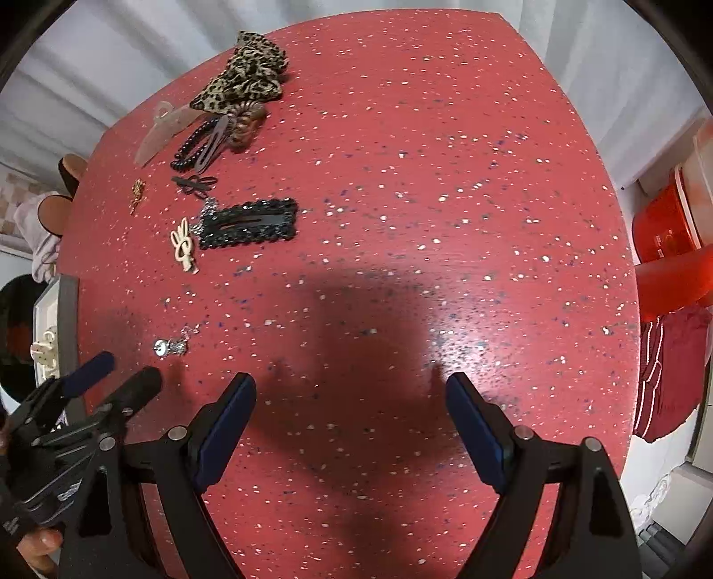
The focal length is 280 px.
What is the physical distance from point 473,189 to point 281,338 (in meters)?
0.15

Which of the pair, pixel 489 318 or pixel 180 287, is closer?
pixel 489 318

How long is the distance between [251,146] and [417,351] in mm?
197

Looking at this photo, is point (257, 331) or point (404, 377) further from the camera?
point (257, 331)

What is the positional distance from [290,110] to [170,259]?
0.521 feet

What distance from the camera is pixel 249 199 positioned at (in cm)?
17.8

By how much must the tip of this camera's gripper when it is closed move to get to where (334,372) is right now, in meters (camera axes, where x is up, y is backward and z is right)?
(-0.001, -0.020, -0.009)

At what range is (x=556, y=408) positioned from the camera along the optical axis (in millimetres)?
120

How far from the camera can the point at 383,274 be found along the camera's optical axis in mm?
150

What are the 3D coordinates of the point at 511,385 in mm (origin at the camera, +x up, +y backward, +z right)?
(-45, -128, 89)

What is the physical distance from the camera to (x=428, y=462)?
0.431 ft

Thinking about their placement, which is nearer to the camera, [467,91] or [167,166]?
[467,91]

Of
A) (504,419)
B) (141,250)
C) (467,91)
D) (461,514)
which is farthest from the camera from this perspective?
(141,250)

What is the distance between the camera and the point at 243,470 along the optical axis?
0.15 m

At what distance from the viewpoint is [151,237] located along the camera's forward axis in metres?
0.20

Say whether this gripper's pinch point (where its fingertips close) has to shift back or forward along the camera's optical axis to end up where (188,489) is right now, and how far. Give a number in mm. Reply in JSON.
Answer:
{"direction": "back", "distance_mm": 81}

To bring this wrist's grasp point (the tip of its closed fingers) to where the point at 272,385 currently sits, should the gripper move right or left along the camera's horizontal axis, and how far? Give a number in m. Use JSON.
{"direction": "left", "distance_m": 0.047}

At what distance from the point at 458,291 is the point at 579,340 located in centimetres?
8.7

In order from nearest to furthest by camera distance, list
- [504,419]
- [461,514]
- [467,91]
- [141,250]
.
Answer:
[504,419] < [461,514] < [467,91] < [141,250]

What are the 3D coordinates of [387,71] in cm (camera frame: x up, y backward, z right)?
(20.1, -17.3, 3.3)

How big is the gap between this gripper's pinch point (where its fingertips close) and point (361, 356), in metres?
0.02

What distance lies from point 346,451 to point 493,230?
153 mm

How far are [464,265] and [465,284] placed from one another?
1.1cm

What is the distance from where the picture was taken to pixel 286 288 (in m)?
0.16

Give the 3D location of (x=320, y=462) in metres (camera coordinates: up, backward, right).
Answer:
(-0.094, -0.144, -0.017)

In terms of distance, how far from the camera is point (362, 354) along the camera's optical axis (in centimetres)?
14.7

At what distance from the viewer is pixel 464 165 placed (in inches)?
5.87
